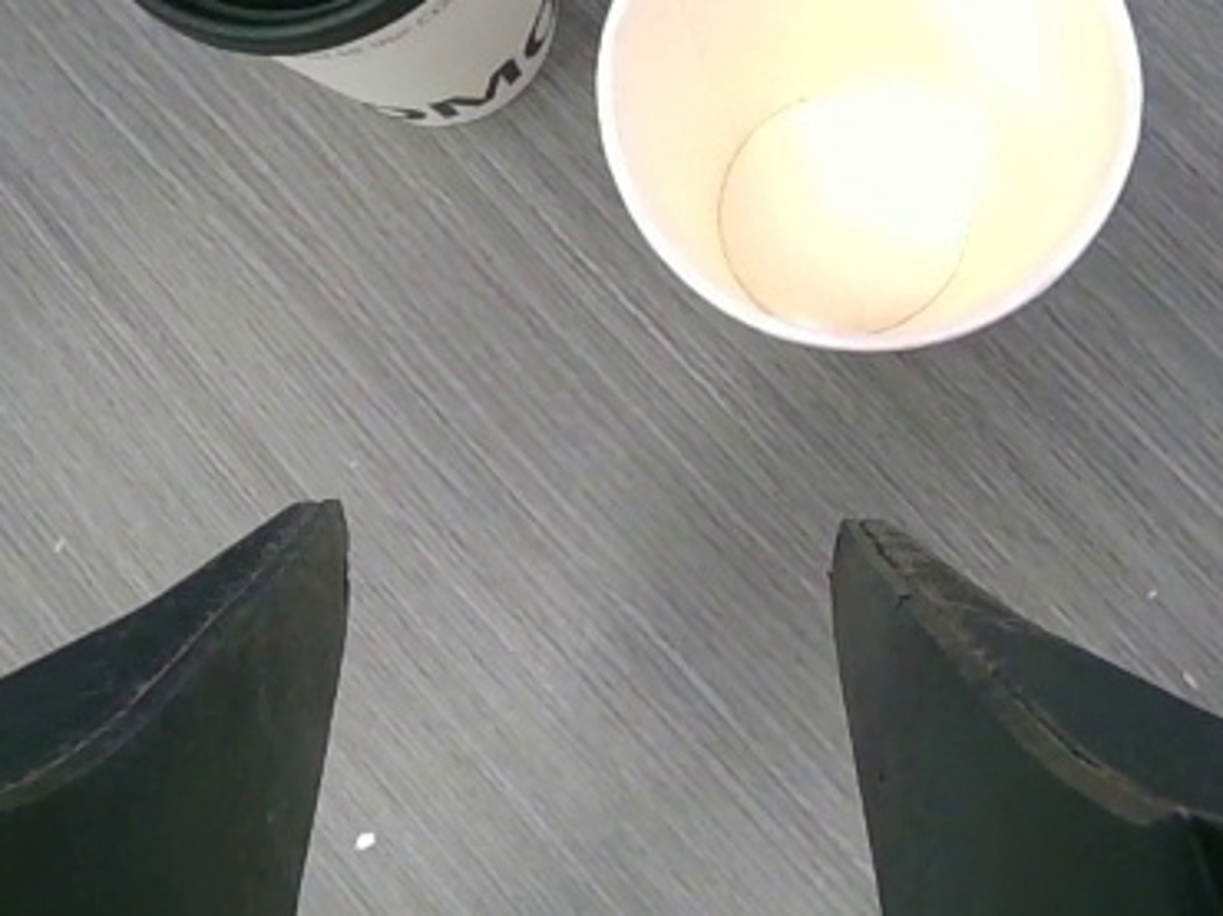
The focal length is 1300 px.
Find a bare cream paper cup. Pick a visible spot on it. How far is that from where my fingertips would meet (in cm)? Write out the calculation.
Where the fingertips would meet: pixel (582, 548), depth ≈ 14.9 cm
Bare cream paper cup: pixel (870, 81), depth ≈ 31.0 cm
Ahead = object depth - fingertip depth = 31.0 - 14.9 = 16.1 cm
Right of the fingertips ≈ 6.6 cm
Down from the fingertips ≈ -9.2 cm
Straight-line distance = sqrt(ahead^2 + right^2 + down^2) = sqrt(16.1^2 + 6.6^2 + (-9.2)^2) = 19.7 cm
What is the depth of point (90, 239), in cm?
35.3
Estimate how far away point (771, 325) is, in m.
0.215
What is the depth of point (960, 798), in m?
0.097
